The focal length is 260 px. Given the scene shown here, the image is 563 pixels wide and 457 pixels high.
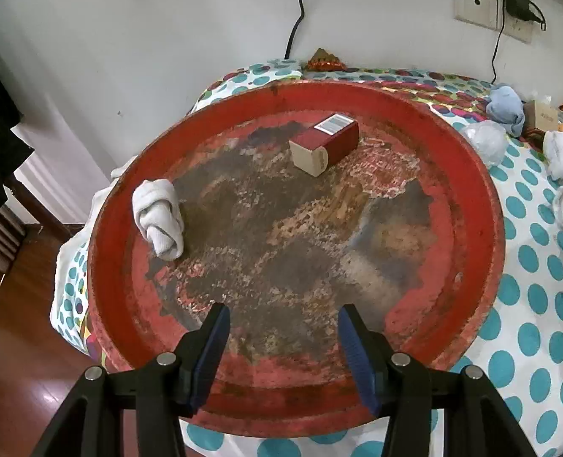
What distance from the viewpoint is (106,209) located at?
0.199 metres

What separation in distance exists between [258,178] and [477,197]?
0.601 feet

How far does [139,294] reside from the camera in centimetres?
17.9

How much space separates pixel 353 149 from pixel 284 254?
12.4 centimetres

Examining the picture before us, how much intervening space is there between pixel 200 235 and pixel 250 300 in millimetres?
75

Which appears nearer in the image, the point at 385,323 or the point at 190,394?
the point at 190,394

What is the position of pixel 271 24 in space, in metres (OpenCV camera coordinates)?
(-0.017, -0.345, 0.337)

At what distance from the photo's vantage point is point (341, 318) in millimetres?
109

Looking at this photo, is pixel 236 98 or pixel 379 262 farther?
pixel 236 98

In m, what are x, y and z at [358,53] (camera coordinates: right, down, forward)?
(0.129, -0.298, 0.353)

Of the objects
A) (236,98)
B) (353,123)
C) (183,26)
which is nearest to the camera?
(353,123)

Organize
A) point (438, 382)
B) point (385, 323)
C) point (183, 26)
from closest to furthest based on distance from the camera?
point (438, 382) < point (385, 323) < point (183, 26)

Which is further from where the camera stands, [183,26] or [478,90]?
[183,26]

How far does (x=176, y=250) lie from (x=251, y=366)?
101 millimetres

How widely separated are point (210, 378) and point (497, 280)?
0.466ft

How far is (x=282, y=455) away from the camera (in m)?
0.100

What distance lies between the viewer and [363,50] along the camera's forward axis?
347mm

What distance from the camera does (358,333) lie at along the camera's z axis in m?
0.088

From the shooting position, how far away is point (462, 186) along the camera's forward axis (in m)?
0.166

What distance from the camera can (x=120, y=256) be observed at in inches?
7.84

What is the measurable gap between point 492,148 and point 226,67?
1.484ft

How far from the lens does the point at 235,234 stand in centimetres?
19.8

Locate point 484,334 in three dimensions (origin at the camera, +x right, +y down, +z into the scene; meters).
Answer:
(0.127, 0.065, 0.114)
